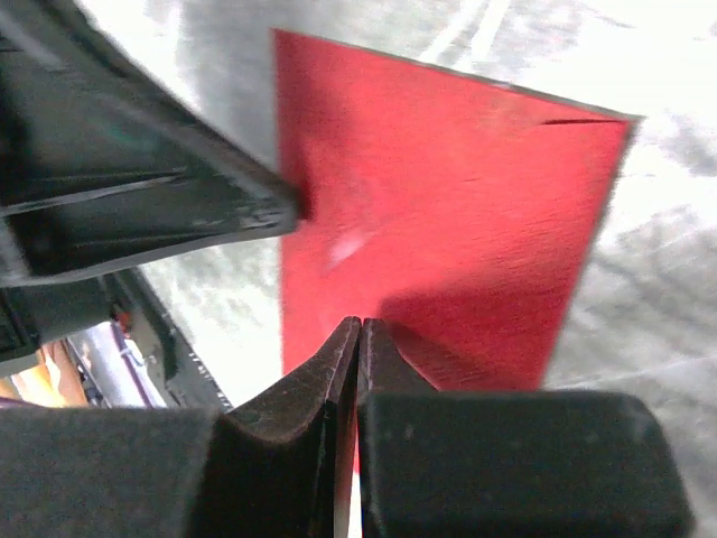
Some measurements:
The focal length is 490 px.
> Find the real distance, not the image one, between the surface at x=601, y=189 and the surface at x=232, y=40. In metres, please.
0.136
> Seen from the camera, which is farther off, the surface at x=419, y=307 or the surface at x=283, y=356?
surface at x=283, y=356
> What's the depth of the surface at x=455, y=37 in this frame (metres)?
0.104
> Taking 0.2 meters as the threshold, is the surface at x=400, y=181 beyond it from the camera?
no
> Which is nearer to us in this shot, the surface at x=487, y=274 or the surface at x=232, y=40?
surface at x=487, y=274
